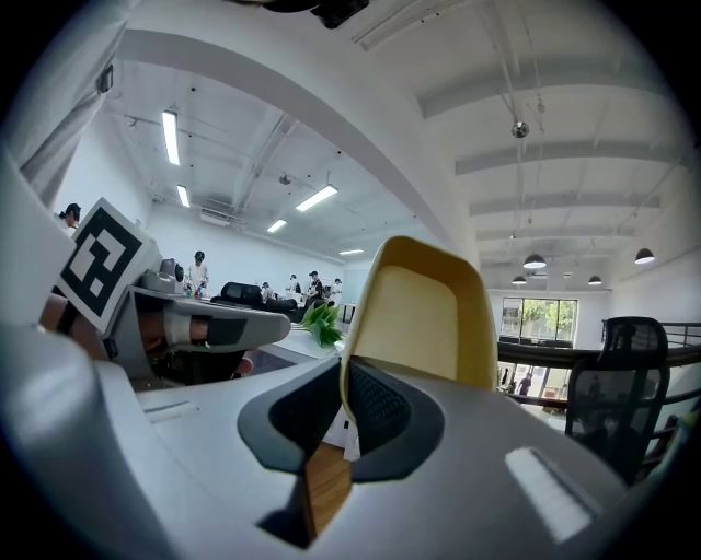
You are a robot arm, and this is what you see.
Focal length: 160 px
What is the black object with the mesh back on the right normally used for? It is an office chair, used for sitting on, usually at a desk.
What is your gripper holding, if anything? A yellow plastic tray or bin
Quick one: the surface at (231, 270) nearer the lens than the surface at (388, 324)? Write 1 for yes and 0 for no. 0
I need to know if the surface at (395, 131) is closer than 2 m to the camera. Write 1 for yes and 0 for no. 1
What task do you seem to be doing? You seem to be picking up or moving a yellow container.
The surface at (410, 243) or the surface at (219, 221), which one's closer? surface at (410, 243)
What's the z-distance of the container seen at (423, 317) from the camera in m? 0.153
